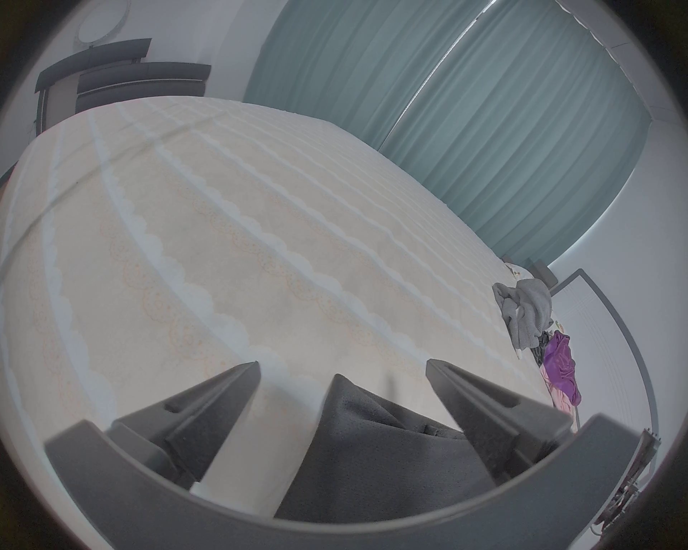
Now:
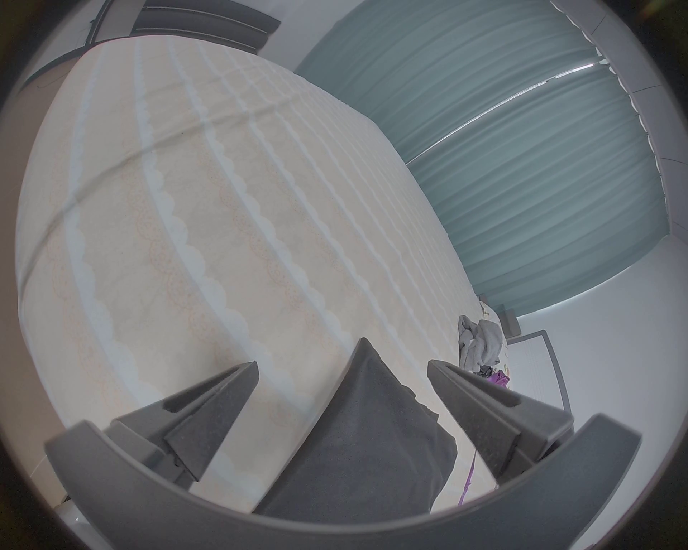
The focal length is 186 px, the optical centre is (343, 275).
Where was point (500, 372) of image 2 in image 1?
[557, 333]
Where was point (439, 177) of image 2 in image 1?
[416, 152]
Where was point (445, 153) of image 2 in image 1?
[412, 125]
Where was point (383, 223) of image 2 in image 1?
[353, 201]
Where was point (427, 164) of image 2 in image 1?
[401, 140]
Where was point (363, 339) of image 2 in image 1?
[340, 382]
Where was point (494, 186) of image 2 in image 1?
[474, 139]
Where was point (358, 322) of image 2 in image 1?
[328, 350]
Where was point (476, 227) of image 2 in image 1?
[473, 188]
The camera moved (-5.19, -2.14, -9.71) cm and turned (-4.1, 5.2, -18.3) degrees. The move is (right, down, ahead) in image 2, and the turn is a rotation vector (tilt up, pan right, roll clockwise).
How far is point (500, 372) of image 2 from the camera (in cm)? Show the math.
Match in image 1: (557, 333)
Lens distortion: too large to triangulate
Depth by eye ≈ 52.2 cm
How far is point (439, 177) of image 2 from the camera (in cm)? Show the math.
Match in image 1: (416, 152)
Lens distortion: too large to triangulate
Depth by eye ≈ 124.6 cm
